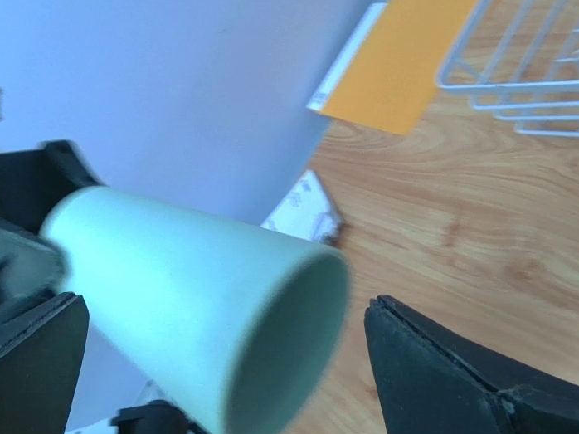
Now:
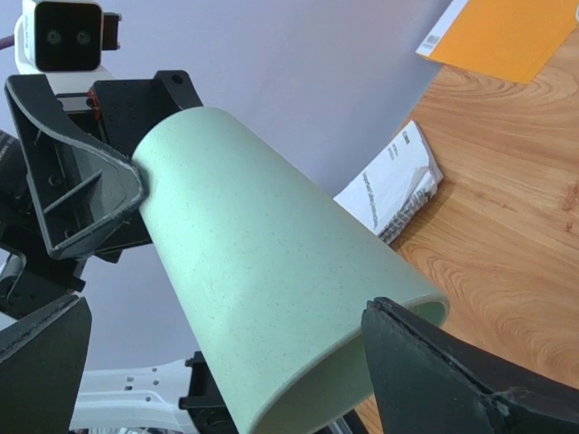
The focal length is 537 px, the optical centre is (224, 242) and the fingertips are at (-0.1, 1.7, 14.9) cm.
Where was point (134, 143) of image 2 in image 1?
[37, 218]
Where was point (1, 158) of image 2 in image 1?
out of view
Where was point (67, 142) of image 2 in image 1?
out of view
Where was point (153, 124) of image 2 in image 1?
[53, 199]
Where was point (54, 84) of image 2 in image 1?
out of view
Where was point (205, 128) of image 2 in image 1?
[116, 204]
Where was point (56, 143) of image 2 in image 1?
out of view
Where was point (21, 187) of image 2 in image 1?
out of view
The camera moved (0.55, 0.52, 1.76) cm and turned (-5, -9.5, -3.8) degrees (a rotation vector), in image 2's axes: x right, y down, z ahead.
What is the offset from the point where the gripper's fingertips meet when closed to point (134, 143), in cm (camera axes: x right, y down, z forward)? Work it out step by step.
Match in image 1: (37, 218)
Lens distortion: too large to triangulate
Depth ≈ 31.5 cm
Right of the camera = (x − centre x) × depth ÷ focal length = (134 − 224) × 31.5 ÷ 537 = -5.3 cm
Down from the camera = (y − centre y) × depth ÷ focal length = (143 − 242) × 31.5 ÷ 537 = -5.8 cm
Offset = (right, down, depth) − fingertips = (-5.3, -5.8, 31.5) − (-0.1, 1.7, 14.9) = (-5.2, -7.5, 16.6) cm
Between the fingers? no
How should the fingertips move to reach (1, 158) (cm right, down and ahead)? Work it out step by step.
Match in image 1: out of view, so can't triangulate
Depth ≈ 35.1 cm
Right of the camera = (x − centre x) × depth ÷ focal length = (1 − 224) × 35.1 ÷ 537 = -14.6 cm
Down from the camera = (y − centre y) × depth ÷ focal length = (158 − 242) × 35.1 ÷ 537 = -5.5 cm
Offset = (right, down, depth) − fingertips = (-14.6, -5.5, 35.1) − (-0.1, 1.7, 14.9) = (-14.5, -7.2, 20.2) cm
Between the fingers? no
